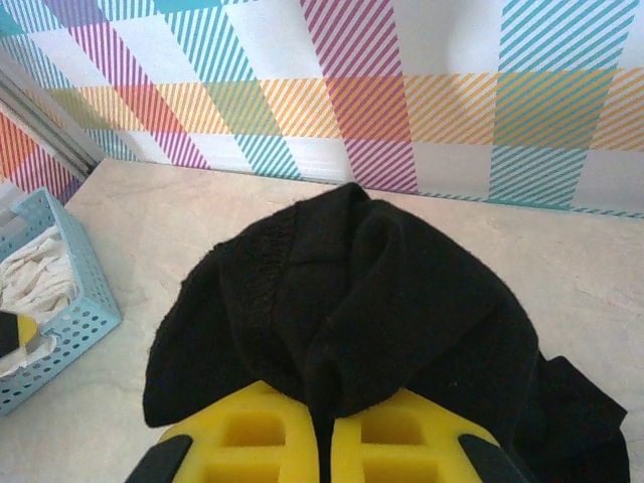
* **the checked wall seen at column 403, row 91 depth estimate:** 15.9in.
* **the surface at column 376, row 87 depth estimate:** 16.2in.
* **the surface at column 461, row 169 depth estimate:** 18.2in.
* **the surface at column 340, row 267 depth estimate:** 3.1in.
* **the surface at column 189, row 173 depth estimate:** 26.7in.
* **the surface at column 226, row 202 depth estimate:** 24.0in.
